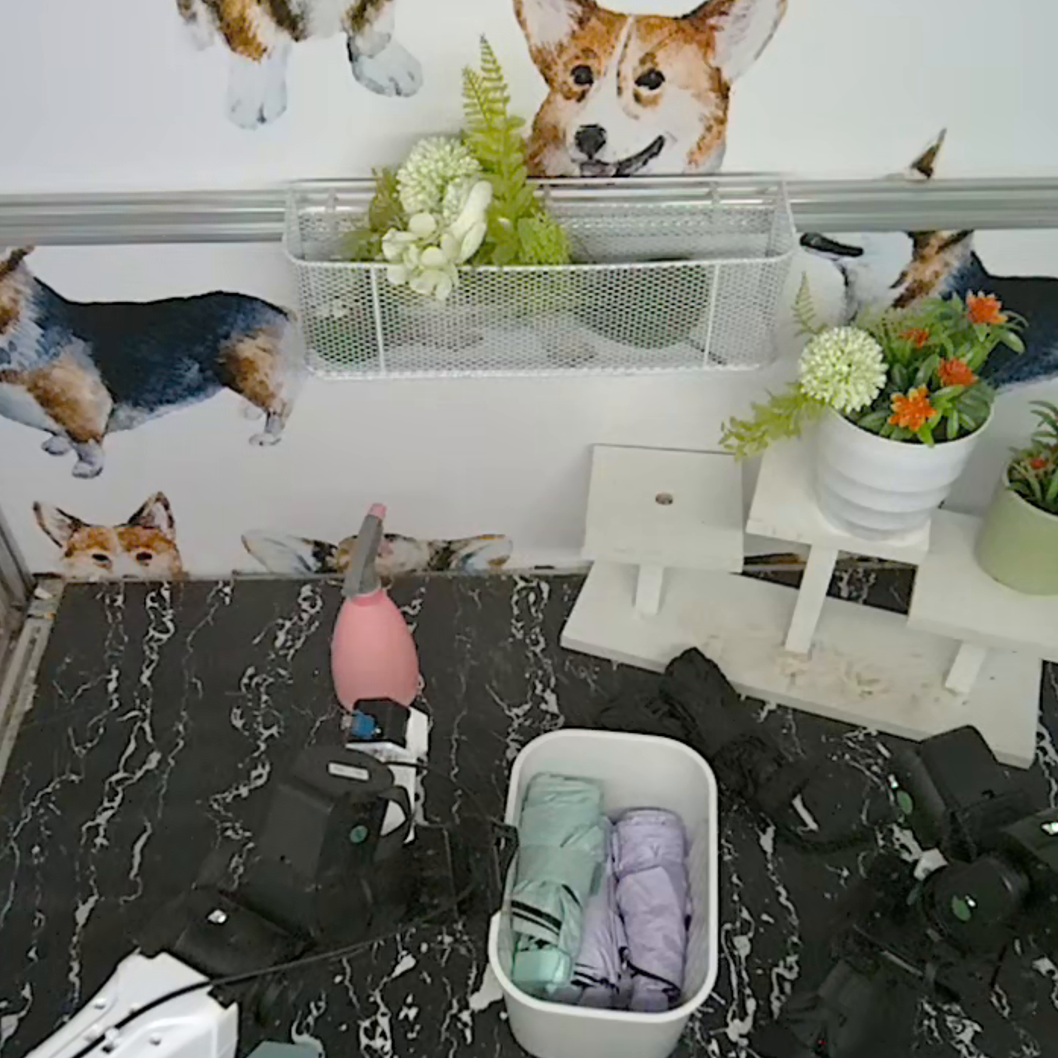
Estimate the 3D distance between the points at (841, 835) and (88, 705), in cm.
74.1
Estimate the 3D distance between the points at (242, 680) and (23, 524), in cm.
30.9
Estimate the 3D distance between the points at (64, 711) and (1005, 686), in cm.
93.8
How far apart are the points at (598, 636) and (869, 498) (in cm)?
34.4
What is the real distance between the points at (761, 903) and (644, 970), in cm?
15.3
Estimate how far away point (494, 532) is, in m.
1.254
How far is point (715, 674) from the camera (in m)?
1.091
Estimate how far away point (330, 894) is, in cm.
65.6
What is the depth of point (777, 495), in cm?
99.2
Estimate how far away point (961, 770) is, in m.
0.697
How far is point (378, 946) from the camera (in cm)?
96.6
